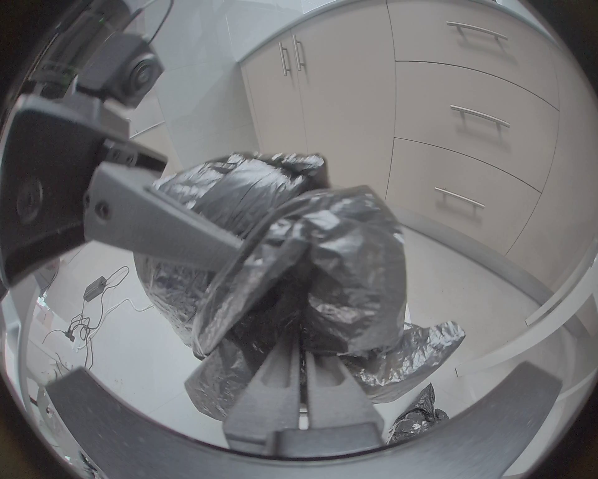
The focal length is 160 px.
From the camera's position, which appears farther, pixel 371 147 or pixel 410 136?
pixel 371 147

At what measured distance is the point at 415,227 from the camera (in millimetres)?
555

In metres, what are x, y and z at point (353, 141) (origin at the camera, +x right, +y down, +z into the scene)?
(0.189, -0.342, 0.494)

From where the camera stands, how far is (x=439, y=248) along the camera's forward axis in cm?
47.8

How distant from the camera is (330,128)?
20.62 inches

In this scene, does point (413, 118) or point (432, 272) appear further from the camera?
point (432, 272)

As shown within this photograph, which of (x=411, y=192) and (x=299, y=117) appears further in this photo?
(x=299, y=117)

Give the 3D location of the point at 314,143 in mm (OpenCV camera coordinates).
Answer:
(66, -407, 617)

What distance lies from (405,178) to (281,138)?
617 millimetres

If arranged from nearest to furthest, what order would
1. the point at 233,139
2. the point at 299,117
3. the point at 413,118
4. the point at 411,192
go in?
the point at 413,118 < the point at 411,192 < the point at 299,117 < the point at 233,139

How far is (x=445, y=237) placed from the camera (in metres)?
0.467

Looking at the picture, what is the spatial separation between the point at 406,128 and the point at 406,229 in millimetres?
379

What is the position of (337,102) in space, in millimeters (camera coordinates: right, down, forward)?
(129, -466, 436)

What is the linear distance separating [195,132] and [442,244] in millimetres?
1204

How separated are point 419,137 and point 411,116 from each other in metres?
0.060

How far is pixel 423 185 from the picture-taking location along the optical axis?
15.88 inches

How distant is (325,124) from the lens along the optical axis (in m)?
0.524

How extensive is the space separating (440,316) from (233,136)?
117.3 centimetres

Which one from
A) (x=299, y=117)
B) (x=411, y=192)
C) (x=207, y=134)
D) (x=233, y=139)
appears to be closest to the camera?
(x=411, y=192)

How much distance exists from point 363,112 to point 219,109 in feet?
2.337

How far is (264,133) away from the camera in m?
0.798

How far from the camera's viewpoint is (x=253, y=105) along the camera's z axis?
718 mm

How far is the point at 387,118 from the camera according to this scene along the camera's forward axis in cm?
36.3
